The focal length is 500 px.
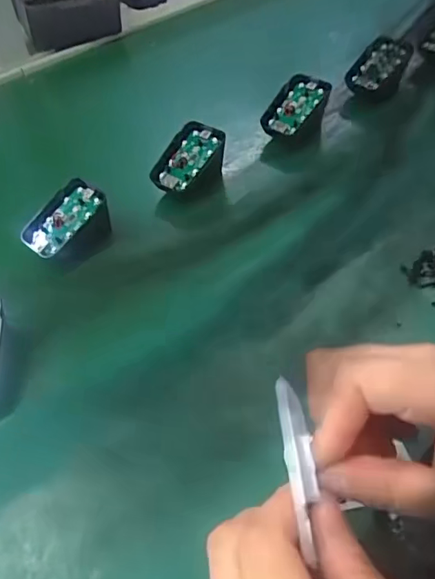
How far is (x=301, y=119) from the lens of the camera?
1.555 feet

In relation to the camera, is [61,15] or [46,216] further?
[61,15]

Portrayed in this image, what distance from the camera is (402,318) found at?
14.02 inches

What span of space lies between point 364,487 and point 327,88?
402 mm

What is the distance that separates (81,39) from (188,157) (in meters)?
0.296

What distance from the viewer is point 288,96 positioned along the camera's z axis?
0.491 m

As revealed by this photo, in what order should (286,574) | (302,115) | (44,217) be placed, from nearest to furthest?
1. (286,574)
2. (44,217)
3. (302,115)

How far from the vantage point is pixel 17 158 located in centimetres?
59.1

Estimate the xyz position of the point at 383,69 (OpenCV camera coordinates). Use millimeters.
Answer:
(171, -226, 525)

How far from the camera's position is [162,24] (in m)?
0.642

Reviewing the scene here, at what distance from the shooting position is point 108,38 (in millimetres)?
624

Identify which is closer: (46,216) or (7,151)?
(46,216)

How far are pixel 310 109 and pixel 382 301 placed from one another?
8.32 inches

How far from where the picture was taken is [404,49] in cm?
52.7

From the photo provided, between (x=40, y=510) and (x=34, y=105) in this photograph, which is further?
(x=34, y=105)

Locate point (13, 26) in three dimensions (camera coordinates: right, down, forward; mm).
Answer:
(-230, -296, 562)

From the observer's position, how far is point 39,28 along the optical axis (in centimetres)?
58.0

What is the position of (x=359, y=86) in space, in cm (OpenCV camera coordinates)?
(14.5, -20.8, 52.0)

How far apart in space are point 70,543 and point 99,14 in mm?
580

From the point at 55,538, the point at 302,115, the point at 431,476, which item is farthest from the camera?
the point at 302,115

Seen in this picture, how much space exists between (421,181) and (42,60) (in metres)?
0.454

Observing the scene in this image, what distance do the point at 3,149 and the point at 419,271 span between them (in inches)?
18.46

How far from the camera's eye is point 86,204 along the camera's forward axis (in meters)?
0.397
